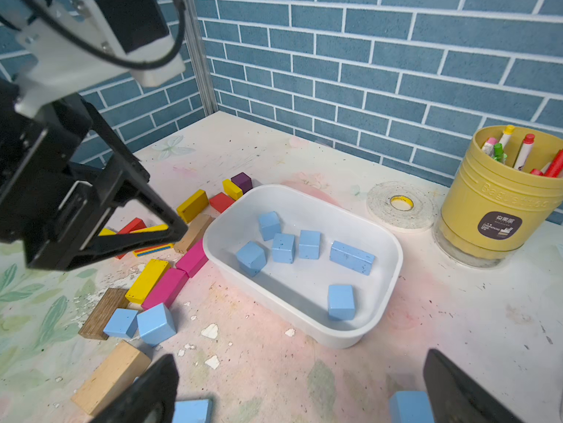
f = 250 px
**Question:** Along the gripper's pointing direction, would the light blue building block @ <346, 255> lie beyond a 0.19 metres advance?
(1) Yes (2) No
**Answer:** (1)

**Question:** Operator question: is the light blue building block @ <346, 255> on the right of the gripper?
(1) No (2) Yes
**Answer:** (2)

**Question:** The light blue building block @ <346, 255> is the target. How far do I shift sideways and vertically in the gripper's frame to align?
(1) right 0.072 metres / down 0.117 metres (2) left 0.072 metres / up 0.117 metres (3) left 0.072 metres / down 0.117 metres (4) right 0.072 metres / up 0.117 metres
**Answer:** (1)

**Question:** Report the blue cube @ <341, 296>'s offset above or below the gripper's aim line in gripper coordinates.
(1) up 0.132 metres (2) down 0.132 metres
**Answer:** (2)

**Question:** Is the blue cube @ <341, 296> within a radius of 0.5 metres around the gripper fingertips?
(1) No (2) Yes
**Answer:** (2)

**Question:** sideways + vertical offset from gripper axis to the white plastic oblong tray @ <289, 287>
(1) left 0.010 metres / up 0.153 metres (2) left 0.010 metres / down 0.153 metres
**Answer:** (2)

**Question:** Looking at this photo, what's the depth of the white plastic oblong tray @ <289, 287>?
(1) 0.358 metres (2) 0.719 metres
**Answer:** (1)

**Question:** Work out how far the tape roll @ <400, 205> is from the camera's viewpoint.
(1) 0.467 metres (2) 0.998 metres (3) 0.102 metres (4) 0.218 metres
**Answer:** (1)

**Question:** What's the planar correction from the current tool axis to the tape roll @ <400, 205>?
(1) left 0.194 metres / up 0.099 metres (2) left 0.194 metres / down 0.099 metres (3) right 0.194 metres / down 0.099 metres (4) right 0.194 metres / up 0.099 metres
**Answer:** (3)

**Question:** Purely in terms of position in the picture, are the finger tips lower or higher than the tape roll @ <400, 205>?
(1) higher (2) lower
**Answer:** (2)

